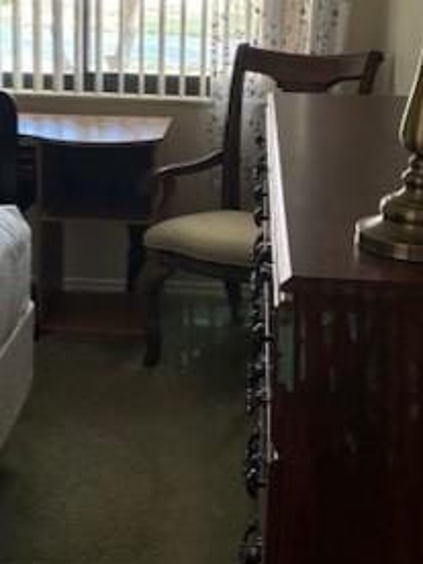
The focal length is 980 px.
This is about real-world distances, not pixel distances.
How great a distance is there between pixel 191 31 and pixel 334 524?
9.31 ft

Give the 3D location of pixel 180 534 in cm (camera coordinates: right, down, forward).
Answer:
(-7, 60, 247)

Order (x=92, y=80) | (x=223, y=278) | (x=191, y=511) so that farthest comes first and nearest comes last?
(x=92, y=80)
(x=223, y=278)
(x=191, y=511)

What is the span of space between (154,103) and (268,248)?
2.36 metres

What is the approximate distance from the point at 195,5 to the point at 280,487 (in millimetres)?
2819

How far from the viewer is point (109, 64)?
378 cm

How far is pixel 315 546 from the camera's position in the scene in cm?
115

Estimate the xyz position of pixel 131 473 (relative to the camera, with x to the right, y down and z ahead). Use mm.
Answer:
(-215, 505, 2731)

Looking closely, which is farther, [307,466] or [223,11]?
[223,11]

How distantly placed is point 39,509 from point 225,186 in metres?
1.42

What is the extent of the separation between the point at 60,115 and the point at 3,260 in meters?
1.52

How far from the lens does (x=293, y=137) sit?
6.02 feet

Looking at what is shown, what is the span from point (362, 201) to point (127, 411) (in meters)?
1.81

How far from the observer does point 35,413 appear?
9.98ft

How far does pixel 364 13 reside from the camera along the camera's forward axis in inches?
144

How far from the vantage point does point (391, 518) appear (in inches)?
44.9

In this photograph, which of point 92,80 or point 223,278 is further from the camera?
point 92,80

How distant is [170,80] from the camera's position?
3.79 meters

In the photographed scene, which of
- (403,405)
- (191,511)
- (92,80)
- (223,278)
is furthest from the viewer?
(92,80)

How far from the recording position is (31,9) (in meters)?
3.69

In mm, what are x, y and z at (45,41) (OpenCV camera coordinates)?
(-648, -936, 3754)

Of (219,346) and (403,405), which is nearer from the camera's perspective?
(403,405)

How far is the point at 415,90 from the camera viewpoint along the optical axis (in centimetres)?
114
